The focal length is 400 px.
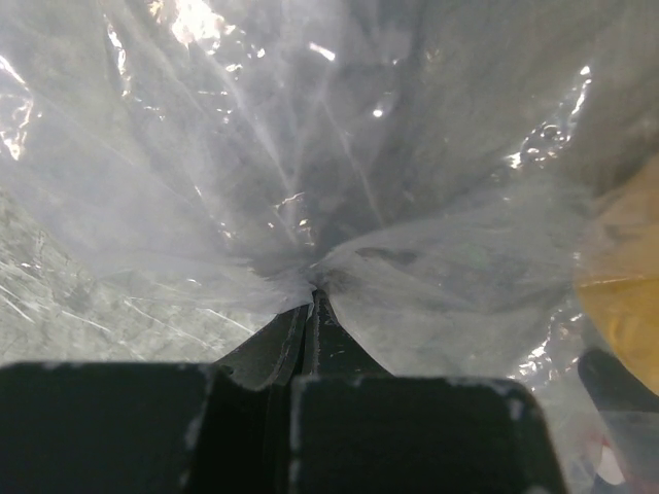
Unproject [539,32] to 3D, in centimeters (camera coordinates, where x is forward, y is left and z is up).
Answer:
(8.8, -4.7, 4.8)

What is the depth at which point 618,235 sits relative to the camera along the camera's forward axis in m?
0.12

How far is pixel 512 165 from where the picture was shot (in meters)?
0.11

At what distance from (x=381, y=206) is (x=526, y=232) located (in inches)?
1.83

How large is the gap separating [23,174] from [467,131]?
0.13m

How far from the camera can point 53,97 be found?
0.11 m

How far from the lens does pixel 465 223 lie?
0.410 feet

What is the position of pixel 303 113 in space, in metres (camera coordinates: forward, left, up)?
(0.105, 0.006, 0.035)

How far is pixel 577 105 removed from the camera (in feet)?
0.32

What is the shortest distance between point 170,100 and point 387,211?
0.07 meters

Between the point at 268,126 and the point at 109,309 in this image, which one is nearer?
the point at 268,126

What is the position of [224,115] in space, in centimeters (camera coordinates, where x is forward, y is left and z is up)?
(10.6, 2.7, 3.5)

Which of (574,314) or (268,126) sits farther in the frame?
(574,314)

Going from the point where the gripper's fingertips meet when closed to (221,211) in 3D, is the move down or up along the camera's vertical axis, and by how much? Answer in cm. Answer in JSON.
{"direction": "up", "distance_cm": 3.0}

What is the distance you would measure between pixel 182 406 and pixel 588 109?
11.2 centimetres

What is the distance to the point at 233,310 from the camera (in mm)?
162

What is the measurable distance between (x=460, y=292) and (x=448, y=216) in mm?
36

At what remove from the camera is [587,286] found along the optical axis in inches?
5.57

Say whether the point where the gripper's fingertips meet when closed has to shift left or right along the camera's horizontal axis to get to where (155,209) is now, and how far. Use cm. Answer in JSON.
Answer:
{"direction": "left", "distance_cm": 5.0}

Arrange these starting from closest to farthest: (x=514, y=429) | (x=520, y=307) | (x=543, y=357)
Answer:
(x=514, y=429) < (x=520, y=307) < (x=543, y=357)

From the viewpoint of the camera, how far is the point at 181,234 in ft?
0.45

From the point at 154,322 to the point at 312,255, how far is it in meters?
0.08

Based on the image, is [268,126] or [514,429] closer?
[514,429]

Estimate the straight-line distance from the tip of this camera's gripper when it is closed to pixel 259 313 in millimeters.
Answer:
26

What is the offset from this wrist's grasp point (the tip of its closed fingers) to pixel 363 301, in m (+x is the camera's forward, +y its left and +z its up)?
(0.005, -0.020, -0.002)

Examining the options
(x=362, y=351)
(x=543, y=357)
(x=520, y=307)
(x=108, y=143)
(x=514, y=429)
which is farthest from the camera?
(x=543, y=357)

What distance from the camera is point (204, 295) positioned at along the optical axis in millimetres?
157
